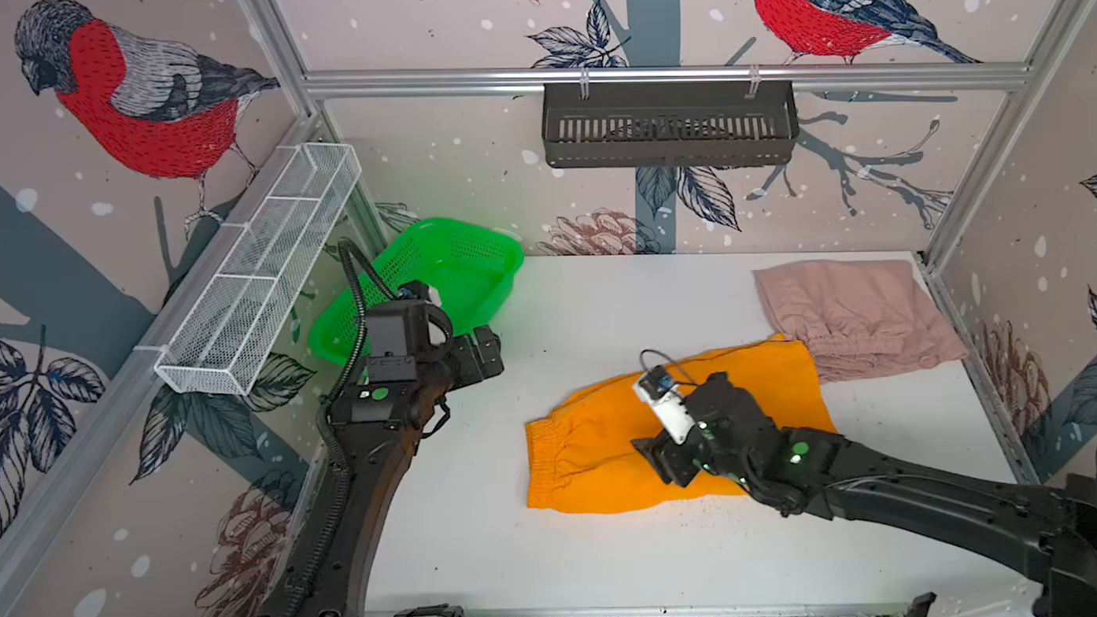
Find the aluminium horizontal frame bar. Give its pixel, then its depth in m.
(995, 78), 0.939 m
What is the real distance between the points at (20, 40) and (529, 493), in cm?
75.6
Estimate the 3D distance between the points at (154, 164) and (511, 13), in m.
0.523
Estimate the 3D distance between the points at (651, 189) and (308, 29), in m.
0.631
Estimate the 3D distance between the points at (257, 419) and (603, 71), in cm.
77.0
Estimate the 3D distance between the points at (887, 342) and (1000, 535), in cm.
62.7
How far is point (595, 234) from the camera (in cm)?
122.3
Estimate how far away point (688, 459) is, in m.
0.682
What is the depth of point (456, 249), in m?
1.194
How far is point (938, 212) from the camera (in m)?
1.181
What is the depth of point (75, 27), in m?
0.592
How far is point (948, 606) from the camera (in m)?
0.630
